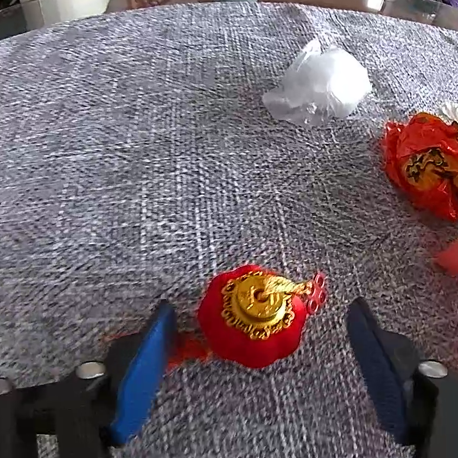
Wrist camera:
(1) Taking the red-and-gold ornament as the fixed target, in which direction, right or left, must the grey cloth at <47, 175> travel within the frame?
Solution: right
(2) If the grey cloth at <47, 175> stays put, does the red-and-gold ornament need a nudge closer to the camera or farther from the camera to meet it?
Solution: farther
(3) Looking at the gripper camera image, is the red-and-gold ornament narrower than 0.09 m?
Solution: yes
